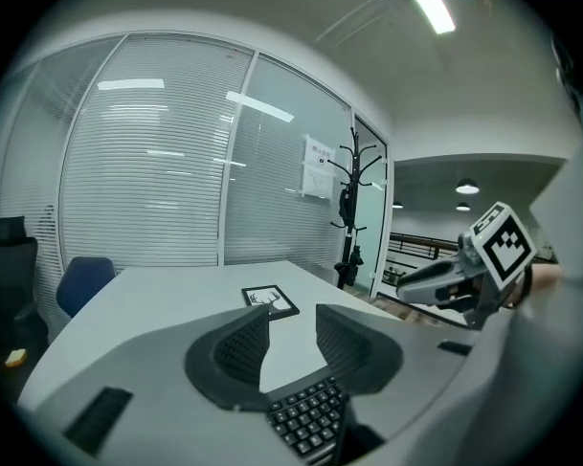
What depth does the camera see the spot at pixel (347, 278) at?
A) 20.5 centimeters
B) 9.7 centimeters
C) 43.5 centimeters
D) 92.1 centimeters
D)
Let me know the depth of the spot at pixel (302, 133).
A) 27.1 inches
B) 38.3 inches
B)
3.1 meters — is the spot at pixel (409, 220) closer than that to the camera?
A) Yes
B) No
B)
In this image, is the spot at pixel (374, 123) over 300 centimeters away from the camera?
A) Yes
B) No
B)
